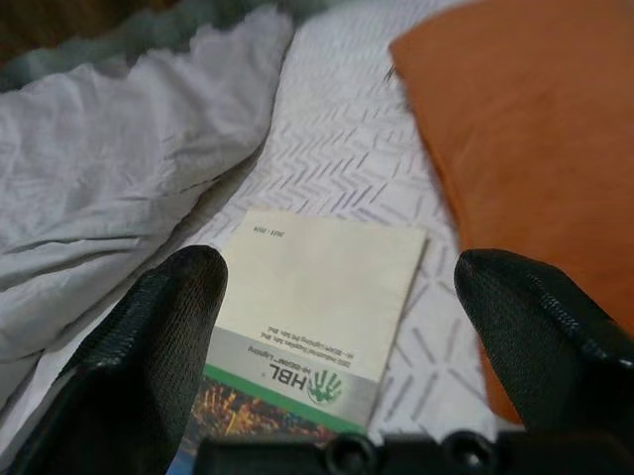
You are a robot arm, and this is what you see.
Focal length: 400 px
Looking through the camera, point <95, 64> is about 1018mm away.
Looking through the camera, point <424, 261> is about 353mm away.
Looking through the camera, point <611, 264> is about 189mm away.
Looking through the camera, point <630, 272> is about 184mm away.
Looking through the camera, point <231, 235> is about 458mm away.
